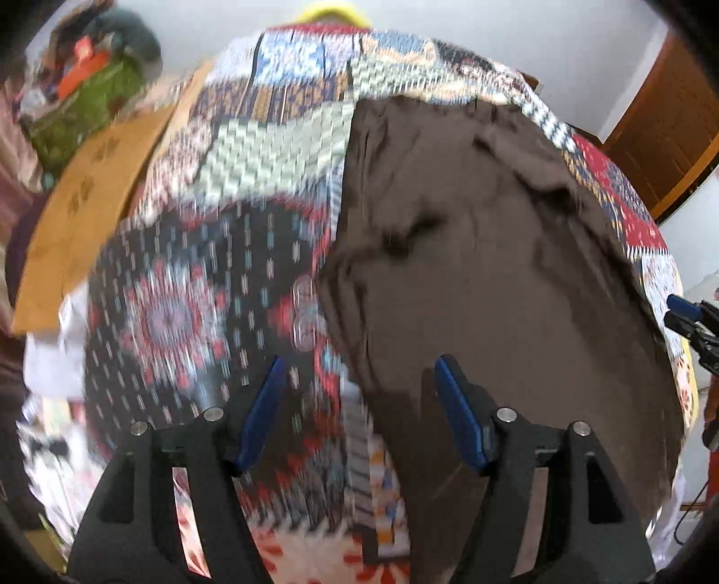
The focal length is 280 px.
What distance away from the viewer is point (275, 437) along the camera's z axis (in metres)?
0.13

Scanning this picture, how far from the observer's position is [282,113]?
35.9 cm

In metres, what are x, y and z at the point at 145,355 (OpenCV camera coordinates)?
(-0.163, 0.050, 0.158)

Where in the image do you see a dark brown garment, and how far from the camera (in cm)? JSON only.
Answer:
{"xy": [485, 279], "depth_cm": 15.9}

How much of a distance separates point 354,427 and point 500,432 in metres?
0.08

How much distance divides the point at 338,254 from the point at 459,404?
119mm

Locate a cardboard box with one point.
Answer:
[86, 198]

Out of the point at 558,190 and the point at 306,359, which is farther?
the point at 558,190

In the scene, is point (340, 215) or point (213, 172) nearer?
point (340, 215)

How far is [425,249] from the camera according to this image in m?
0.17

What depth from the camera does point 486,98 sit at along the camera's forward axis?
0.984 feet

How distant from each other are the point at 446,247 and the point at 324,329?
9.4 centimetres

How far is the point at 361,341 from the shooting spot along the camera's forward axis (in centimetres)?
14.5

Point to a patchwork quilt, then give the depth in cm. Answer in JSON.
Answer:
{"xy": [193, 306], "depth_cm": 18.3}

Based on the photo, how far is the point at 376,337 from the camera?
145 millimetres

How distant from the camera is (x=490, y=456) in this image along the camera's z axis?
58 millimetres

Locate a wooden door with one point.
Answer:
(674, 117)

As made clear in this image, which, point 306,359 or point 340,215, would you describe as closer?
point 306,359

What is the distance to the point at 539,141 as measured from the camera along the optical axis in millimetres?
242

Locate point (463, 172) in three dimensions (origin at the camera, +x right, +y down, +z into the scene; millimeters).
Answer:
(87, -100, 208)

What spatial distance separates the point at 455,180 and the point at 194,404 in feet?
0.85
